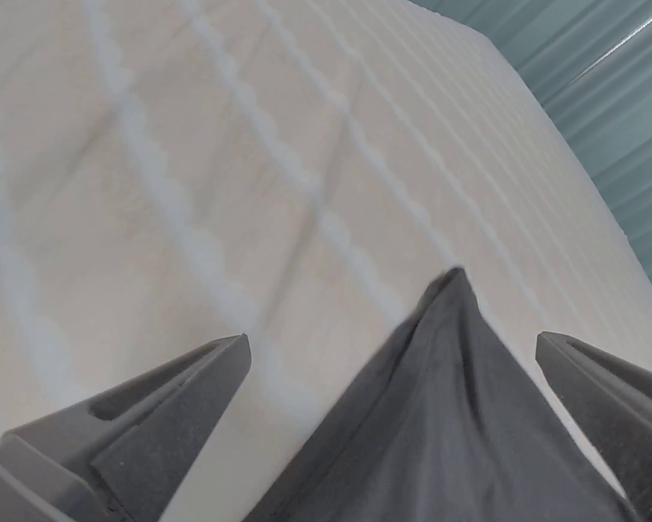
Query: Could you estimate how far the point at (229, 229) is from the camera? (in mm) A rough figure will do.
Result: Estimated at 159 millimetres.
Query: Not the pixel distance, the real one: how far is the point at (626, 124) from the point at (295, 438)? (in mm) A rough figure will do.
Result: Roughly 1517 millimetres.
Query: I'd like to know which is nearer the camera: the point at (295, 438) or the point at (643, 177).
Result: The point at (295, 438), it seems.
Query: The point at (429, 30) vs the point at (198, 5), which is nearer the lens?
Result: The point at (198, 5), I think.
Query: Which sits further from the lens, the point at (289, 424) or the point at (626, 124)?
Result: The point at (626, 124) is further.
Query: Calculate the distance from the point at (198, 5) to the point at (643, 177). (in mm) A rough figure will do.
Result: I get 1581 millimetres.
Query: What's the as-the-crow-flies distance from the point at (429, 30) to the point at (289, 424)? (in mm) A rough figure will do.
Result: 655 millimetres or so.
